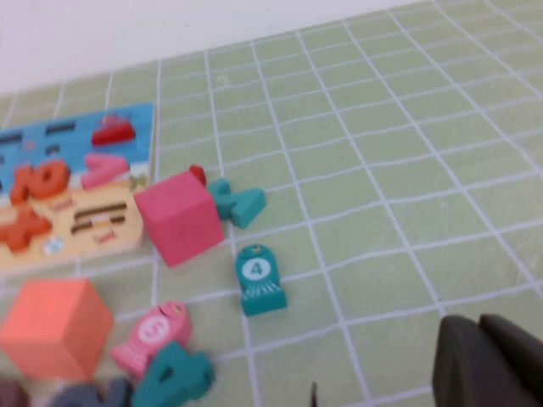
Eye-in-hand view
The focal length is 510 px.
the teal fish at (259, 281) depth estimate (inches) = 10.7
the teal fish at (259, 281) → the magenta cube at (180, 218) length (inches) = 2.3
the spot at (257, 365) distance from the spot at (28, 120) (inches) = 13.9
real distance the spot at (428, 345) to the spot at (505, 225) (inches) = 3.8
camera depth of the magenta cube at (180, 218) (inches) = 11.4
the spot at (285, 348) depth from viewpoint (inches) = 10.0
camera depth of the spot at (505, 225) (inches) = 11.7
measured depth of the spot at (257, 365) (inches) = 9.8
